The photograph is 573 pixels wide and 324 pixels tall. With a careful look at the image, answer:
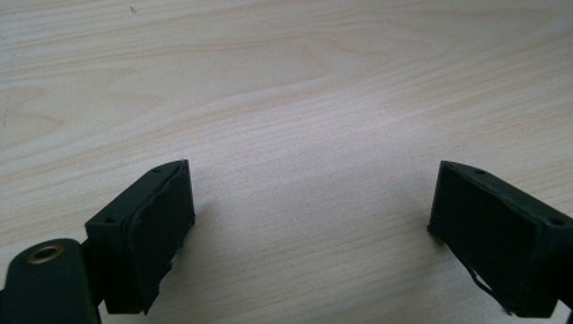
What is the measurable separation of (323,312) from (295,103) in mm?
81

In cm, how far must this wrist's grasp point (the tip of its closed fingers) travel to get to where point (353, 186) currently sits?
1.6

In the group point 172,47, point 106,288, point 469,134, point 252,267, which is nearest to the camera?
point 106,288

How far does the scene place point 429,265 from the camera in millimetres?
96

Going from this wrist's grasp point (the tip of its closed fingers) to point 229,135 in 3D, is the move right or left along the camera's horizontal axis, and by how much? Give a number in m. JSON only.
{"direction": "left", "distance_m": 0.033}

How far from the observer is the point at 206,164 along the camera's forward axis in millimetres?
113

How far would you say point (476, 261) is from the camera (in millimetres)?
69

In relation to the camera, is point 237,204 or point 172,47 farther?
point 172,47

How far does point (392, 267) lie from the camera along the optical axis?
95 millimetres

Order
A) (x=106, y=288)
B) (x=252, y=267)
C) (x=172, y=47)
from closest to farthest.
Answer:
(x=106, y=288), (x=252, y=267), (x=172, y=47)

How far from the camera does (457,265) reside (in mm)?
95

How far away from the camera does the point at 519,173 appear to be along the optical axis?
11.1 cm

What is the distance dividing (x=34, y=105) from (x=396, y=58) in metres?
0.16

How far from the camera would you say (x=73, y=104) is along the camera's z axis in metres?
0.13

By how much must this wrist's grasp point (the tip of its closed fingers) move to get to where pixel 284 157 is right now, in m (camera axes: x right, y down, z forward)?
(-0.010, -0.009, 0.001)

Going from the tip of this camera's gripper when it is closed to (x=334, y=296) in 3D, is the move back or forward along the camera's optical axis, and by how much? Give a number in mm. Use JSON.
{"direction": "back", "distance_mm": 22}

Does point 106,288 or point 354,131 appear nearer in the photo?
point 106,288

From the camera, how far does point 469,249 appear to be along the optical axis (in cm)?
7.1

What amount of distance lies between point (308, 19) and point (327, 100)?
0.177ft

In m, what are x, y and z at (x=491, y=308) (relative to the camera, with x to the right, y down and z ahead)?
(0.063, 0.045, 0.090)

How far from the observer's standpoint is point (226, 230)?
101 millimetres

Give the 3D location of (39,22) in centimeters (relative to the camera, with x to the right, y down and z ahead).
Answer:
(-12.9, -7.3, 15.2)

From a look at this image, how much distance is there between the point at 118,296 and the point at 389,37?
0.15 m

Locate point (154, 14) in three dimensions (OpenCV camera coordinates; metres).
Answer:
(-0.070, -0.079, 0.155)

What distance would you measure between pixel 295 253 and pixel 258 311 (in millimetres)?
21

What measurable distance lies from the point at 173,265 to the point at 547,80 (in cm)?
17.5
